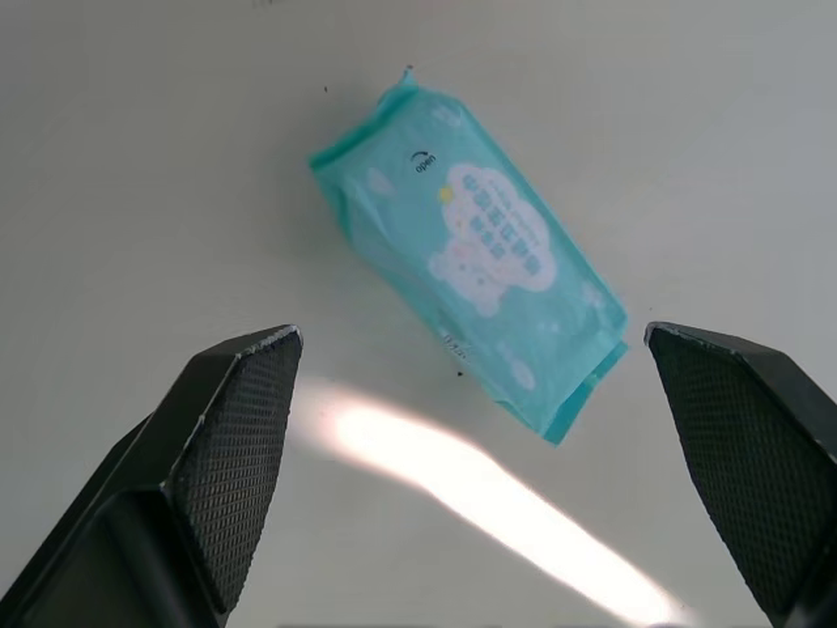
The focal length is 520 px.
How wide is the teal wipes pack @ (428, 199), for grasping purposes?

5.2 cm

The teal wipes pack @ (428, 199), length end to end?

11.3 cm

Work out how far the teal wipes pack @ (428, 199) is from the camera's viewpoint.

14.3 cm

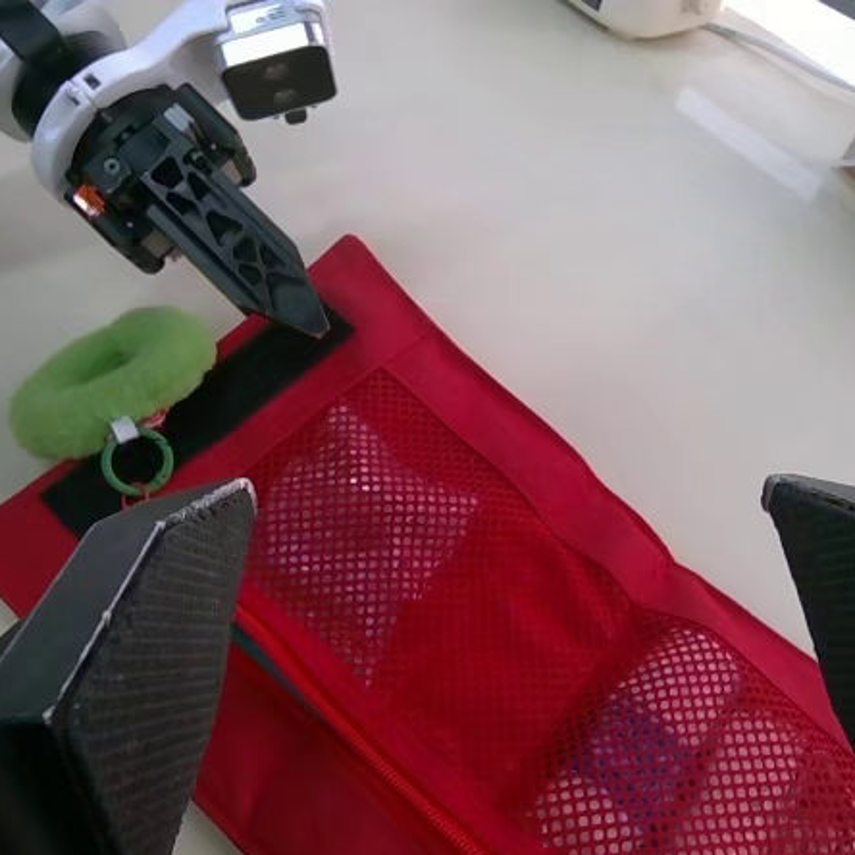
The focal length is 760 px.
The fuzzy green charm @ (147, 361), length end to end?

8.0 cm

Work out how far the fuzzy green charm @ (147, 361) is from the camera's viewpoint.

27.5 cm

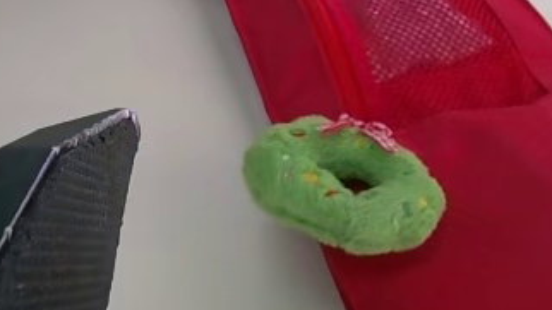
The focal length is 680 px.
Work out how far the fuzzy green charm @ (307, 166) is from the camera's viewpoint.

26.4 cm

